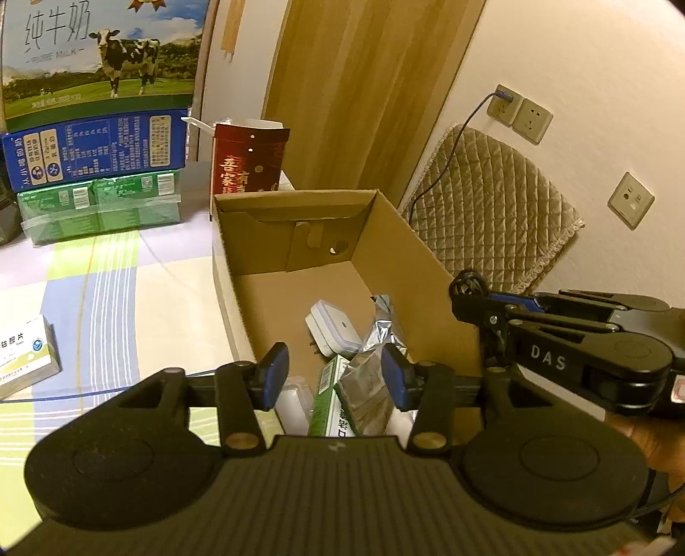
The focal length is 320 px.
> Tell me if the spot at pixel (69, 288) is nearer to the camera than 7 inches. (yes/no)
No.
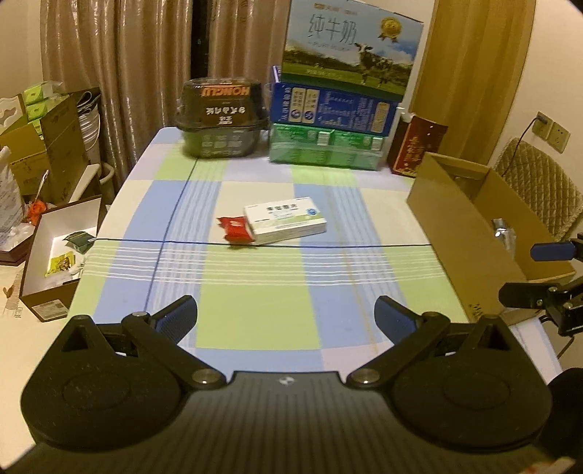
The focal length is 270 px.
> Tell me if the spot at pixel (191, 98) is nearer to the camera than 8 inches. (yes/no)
No.
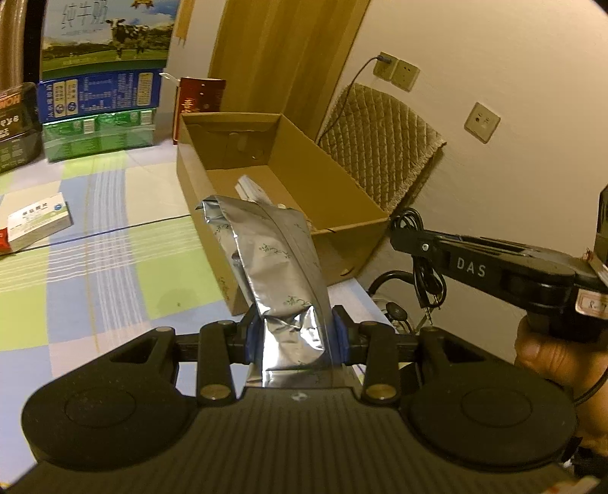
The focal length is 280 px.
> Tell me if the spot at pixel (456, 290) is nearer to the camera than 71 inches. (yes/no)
Yes.
